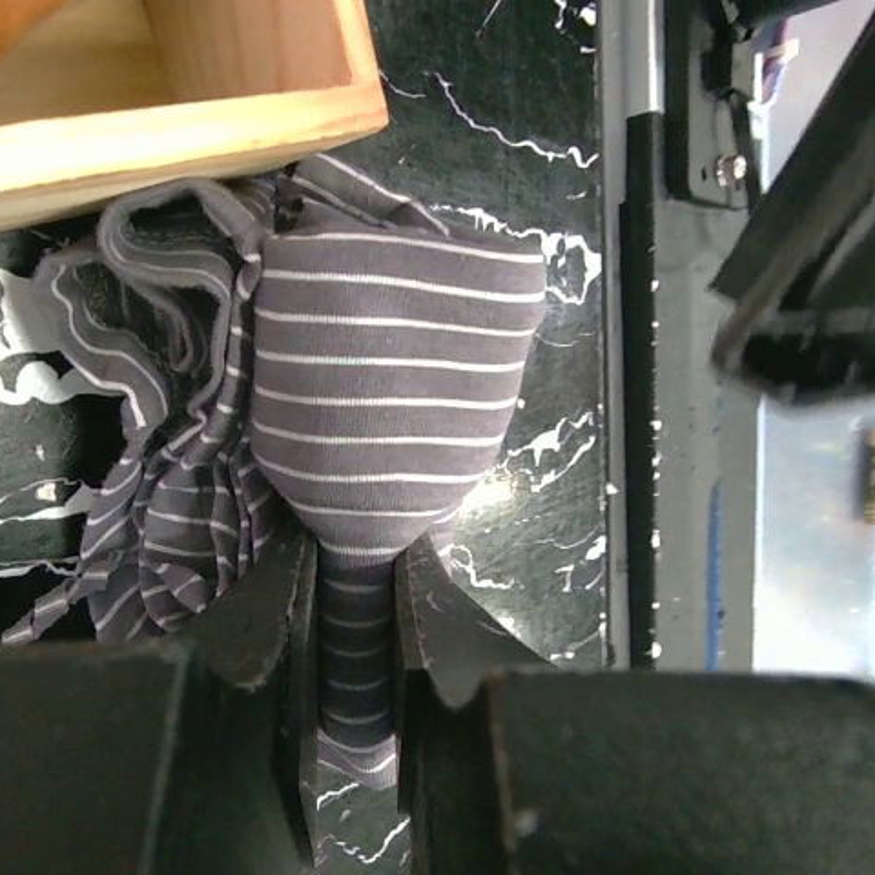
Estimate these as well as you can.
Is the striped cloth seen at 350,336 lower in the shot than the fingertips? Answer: No
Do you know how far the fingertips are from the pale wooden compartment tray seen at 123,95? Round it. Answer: 10 cm
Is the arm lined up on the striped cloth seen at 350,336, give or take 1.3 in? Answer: No
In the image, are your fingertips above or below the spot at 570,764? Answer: Above
